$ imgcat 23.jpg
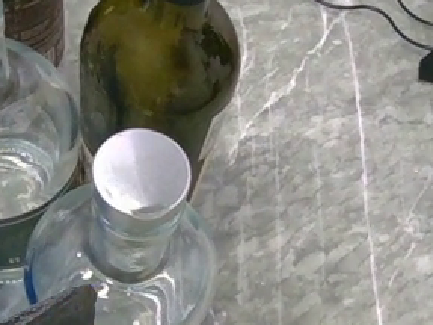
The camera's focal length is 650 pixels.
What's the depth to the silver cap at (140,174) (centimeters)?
22.7 centimeters
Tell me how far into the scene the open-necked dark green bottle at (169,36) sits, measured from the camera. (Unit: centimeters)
29.0 centimeters
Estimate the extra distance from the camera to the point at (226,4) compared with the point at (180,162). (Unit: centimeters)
35.0 centimeters
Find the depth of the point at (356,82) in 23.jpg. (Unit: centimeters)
57.2 centimeters
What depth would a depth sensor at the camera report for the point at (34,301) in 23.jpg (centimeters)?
30.2 centimeters
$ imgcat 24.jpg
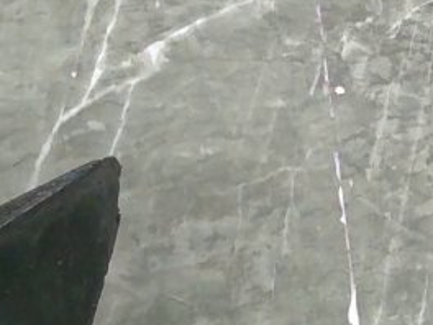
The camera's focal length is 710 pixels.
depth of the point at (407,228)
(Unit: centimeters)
43.7 centimeters
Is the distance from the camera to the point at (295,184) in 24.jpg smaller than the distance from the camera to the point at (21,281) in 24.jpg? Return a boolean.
False
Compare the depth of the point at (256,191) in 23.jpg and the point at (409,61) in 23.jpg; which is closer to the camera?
The point at (256,191) in 23.jpg
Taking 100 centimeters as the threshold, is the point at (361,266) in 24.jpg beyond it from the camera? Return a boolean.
False
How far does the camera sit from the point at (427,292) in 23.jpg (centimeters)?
49.3 centimeters
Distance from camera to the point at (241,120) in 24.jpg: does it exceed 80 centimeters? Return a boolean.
False
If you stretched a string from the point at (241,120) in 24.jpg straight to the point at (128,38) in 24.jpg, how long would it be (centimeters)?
7.8 centimeters
